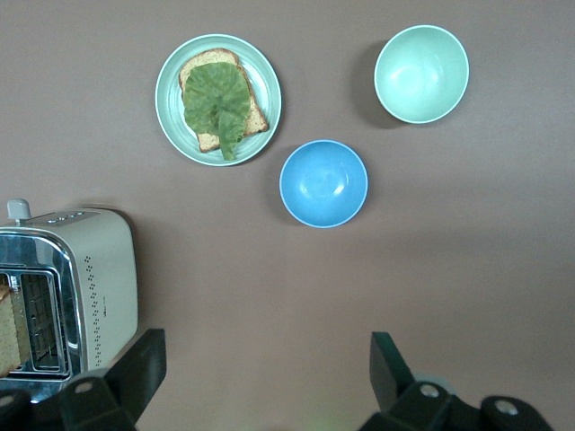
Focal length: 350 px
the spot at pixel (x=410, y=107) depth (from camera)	54.0cm
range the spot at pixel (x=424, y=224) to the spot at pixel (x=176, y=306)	46.8cm
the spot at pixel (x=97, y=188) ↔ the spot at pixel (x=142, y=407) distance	56.1cm
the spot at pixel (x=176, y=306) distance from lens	64.0cm
